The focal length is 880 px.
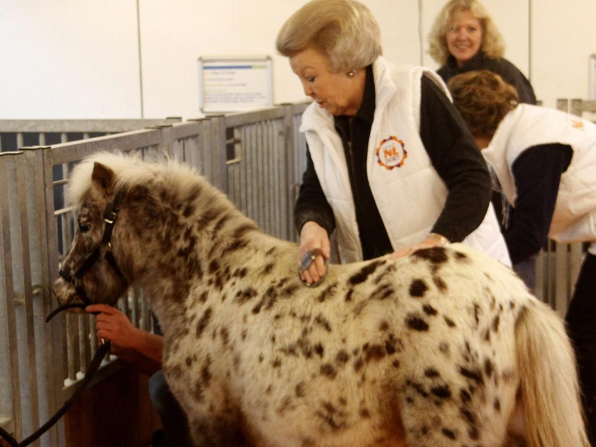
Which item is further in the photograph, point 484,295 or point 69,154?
point 69,154

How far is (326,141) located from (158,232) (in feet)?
1.76

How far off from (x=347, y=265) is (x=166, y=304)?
0.55 m

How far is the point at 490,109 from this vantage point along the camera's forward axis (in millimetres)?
3095

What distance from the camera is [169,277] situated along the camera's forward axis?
2392 mm

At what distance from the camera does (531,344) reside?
75.1 inches

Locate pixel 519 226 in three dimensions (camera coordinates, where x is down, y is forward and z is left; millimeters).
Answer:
(9, 2981, -751)

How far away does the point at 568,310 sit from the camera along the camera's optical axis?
3.38 m

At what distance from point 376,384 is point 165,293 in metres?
0.69

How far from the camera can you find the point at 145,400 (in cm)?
312

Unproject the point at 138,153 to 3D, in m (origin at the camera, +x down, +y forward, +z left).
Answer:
(-0.21, 2.69, 0.49)

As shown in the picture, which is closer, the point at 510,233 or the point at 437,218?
the point at 437,218

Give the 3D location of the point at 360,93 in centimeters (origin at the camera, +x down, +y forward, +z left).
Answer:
(-36, 242, -17)

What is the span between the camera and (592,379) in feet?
11.2

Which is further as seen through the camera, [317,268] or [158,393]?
[158,393]

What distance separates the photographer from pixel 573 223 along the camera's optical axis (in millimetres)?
3296

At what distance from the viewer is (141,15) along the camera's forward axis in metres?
5.99

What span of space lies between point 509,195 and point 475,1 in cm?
151

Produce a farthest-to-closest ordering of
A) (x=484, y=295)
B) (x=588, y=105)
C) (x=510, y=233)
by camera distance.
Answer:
(x=588, y=105)
(x=510, y=233)
(x=484, y=295)

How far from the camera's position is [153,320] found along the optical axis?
3075 mm

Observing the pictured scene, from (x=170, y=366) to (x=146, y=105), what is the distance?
13.2 feet

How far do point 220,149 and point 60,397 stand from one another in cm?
133

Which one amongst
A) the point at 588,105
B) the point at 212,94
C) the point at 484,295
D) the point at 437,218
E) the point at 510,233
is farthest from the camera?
the point at 212,94
